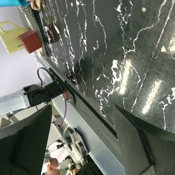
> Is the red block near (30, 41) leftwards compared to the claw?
Yes.
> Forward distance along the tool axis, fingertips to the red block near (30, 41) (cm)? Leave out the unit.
36.0
